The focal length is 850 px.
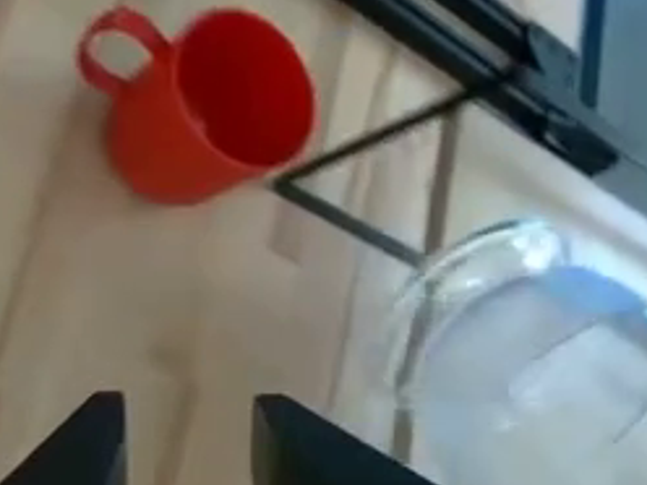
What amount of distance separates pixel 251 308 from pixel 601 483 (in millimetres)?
204

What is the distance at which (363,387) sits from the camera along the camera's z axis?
55.9 centimetres

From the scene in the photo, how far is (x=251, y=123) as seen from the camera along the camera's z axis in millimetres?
477

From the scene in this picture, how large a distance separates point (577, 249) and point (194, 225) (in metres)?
0.205

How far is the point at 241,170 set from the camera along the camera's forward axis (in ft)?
1.375

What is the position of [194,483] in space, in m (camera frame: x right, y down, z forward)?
(-0.072, 0.134, 0.462)

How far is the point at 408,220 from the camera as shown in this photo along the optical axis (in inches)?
24.44

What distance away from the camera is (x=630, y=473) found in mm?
452

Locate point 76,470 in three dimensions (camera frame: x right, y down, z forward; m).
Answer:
(-0.023, 0.022, 0.076)

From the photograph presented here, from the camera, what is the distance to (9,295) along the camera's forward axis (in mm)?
416

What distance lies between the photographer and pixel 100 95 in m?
0.480

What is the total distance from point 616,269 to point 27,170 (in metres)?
0.317

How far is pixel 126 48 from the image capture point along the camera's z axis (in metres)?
0.498

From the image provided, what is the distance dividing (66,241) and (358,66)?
0.882 feet

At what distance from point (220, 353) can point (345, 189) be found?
0.156 metres

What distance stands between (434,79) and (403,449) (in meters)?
0.370

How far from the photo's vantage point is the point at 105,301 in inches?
17.81

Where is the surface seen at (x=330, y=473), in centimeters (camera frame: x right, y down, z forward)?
(0.0, 2.2, 8.4)
